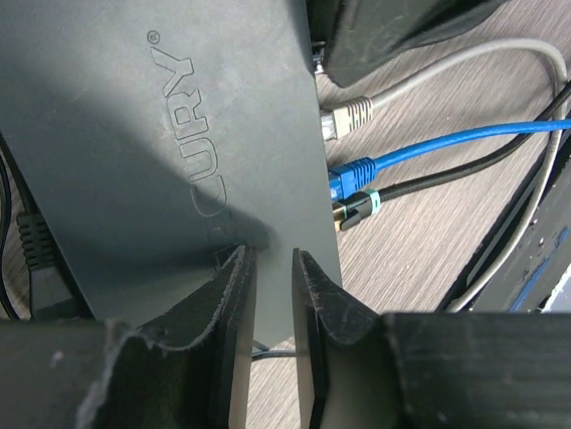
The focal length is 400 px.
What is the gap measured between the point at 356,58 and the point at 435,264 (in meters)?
0.179

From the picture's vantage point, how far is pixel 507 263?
0.321m

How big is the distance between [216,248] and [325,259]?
52 millimetres

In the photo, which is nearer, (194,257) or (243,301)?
(243,301)

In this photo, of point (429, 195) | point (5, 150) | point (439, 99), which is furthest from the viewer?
point (429, 195)

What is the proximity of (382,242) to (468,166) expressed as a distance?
6.9cm

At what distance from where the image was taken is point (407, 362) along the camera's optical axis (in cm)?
3.3

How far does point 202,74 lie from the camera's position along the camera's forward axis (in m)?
0.119

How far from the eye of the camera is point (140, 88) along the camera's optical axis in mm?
110

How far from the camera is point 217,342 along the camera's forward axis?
0.062m

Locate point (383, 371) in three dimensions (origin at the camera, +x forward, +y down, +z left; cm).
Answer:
(3.9, 1.5, -1.0)

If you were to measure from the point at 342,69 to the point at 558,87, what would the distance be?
226mm

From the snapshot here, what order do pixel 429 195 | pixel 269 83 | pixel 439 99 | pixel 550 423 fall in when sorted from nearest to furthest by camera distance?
pixel 550 423
pixel 269 83
pixel 439 99
pixel 429 195

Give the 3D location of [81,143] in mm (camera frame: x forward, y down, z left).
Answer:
(107, -20, 56)

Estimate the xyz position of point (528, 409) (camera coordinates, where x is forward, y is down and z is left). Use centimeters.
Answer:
(3.0, 1.5, -1.8)

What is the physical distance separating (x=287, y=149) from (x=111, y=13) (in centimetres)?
6.9

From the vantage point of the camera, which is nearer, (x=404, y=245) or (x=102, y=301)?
(x=102, y=301)

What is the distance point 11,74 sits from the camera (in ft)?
0.309

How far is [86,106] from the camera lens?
0.105 meters

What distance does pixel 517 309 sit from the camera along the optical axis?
0.354m

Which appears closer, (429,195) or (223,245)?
(223,245)

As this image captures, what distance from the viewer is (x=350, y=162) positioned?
0.610ft

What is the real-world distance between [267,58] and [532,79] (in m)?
0.215
